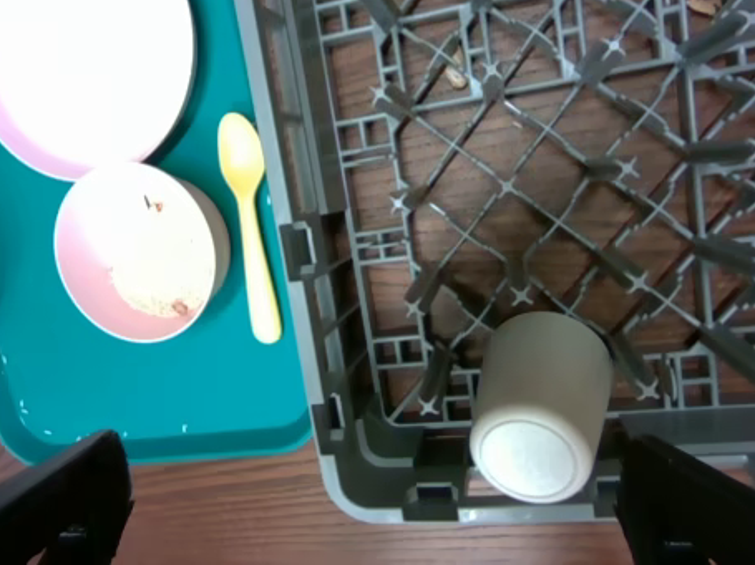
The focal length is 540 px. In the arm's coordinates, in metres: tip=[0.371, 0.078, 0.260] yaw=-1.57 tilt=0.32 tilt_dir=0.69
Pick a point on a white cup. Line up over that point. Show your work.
White cup: pixel (548, 363)
Spot straight below the gripper: (456, 247)
Gap right in the picture ~ 0.052 m
Gap up in the picture ~ -0.047 m
Picture right, in the arm's axes = (cos(yaw), sin(yaw)) = (cos(-1.57), sin(-1.57)) = (0.001, -1.000)
Picture up, in the arm's axes = (-sin(yaw), cos(yaw)) = (1.000, 0.001)
Move = gap right * picture right + gap up * picture up = 0.052 * (0.001, -1.000) + (-0.047) * (1.000, 0.001) = (-0.047, -0.052) m
Goal = tip + move = (0.371, 0.078) + (-0.047, -0.052) = (0.324, 0.026) m
Distance to move = sqrt((-0.047)**2 + (-0.052)**2) = 0.070 m
Already lined up (within 0.02 m)? 0.070 >= 0.02, so no
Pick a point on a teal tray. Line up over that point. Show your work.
Teal tray: pixel (198, 396)
Spot straight below the gripper: (456, 247)
Gap right in the picture ~ -0.193 m
Gap up in the picture ~ -0.126 m
Picture right, in the arm's axes = (cos(yaw), sin(yaw)) = (cos(-1.57), sin(-1.57)) = (0.001, -1.000)
Picture up, in the arm's axes = (-sin(yaw), cos(yaw)) = (1.000, 0.001)
Move = gap right * picture right + gap up * picture up = -0.193 * (0.001, -1.000) + (-0.126) * (1.000, 0.001) = (-0.126, 0.193) m
Goal = tip + move = (0.371, 0.078) + (-0.126, 0.193) = (0.245, 0.271) m
Distance to move = sqrt((-0.126)**2 + 0.193**2) = 0.230 m
Already lined up (within 0.02 m)? 0.230 >= 0.02, so no
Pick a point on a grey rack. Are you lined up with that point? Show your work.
Grey rack: pixel (739, 292)
Spot straight below the gripper: (456, 247)
Gap right in the picture ~ 0.162 m
Gap up in the picture ~ -0.019 m
Picture right, in the arm's axes = (cos(yaw), sin(yaw)) = (cos(-1.57), sin(-1.57)) = (0.001, -1.000)
Picture up, in the arm's axes = (-sin(yaw), cos(yaw)) = (1.000, 0.001)
Move = gap right * picture right + gap up * picture up = 0.162 * (0.001, -1.000) + (-0.019) * (1.000, 0.001) = (-0.019, -0.162) m
Goal = tip + move = (0.371, 0.078) + (-0.019, -0.162) = (0.352, -0.084) m
Distance to move = sqrt((-0.019)**2 + (-0.162)**2) = 0.163 m
Lined up (within 0.02 m)? 0.163 >= 0.02, so no
